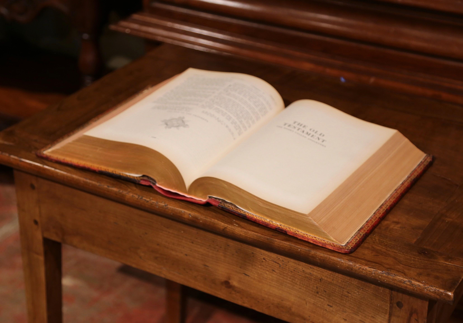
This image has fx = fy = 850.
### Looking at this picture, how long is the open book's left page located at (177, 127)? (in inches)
13.2 inches

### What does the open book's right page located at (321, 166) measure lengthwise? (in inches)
10.5 inches

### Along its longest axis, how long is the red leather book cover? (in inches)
17.5 inches

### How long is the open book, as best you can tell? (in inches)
19.6 inches

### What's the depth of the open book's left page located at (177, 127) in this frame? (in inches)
45.6 inches

